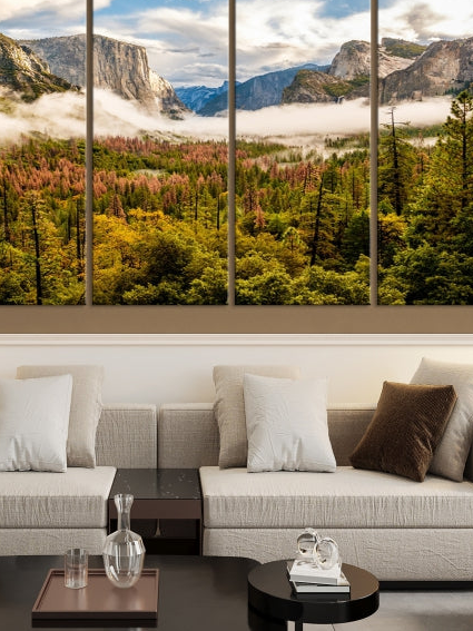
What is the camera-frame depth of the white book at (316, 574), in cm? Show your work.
Opposite edges: (288, 571), (346, 579)
Physical span across the line of sight ≈ 19.1 cm
Apparent span = √((346 − 288)² + (579 − 571)²) = 59 px
Focal length ≈ 820 px
Depth = focal length × physical span / apparent span = 820 × 19.1 / 59 = 265.5 cm
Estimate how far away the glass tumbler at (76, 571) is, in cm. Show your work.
Opposite edges: (76, 548), (75, 589)
Physical span across the line of sight ≈ 13.9 cm
Apparent span = √((76 − 75)² + (589 − 548)²) = 41 px
Depth = focal length × physical span / apparent span = 820 × 13.9 / 41 = 278.0 cm
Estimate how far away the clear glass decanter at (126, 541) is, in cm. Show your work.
Opposite edges: (132, 495), (118, 588)
Physical span across the line of sight ≈ 31.0 cm
Apparent span = √((132 − 118)² + (588 − 495)²) = 94 px
Depth = focal length × physical span / apparent span = 820 × 31.0 / 94 = 270.4 cm
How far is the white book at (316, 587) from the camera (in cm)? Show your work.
Opposite edges: (291, 585), (350, 585)
Physical span across the line of sight ≈ 18.9 cm
Apparent span = 350 − 291 = 59 px
Depth = focal length × physical span / apparent span = 820 × 18.9 / 59 = 262.7 cm
